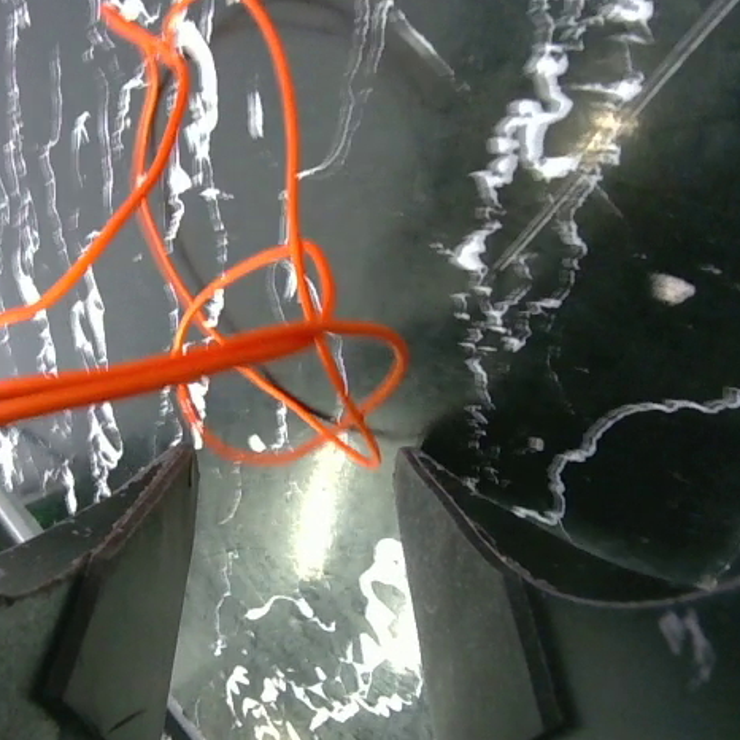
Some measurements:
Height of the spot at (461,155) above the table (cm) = 0.0
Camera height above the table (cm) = 11.1
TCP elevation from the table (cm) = 2.1
